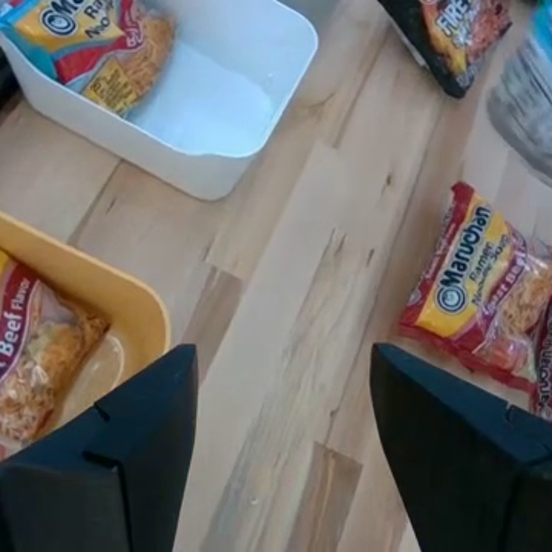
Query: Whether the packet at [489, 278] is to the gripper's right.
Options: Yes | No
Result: Yes
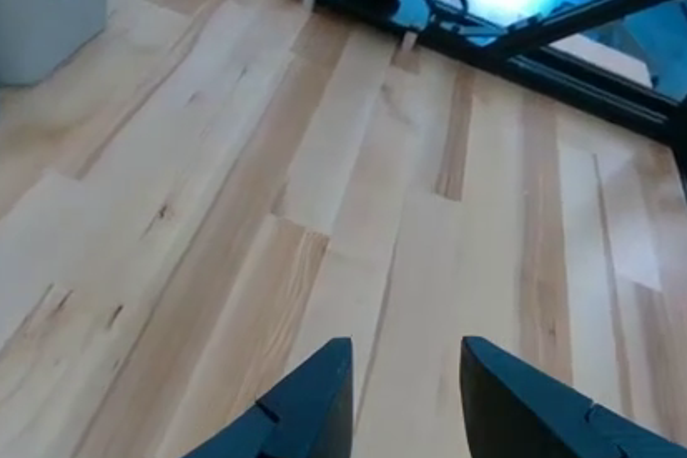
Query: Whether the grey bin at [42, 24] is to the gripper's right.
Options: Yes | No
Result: No
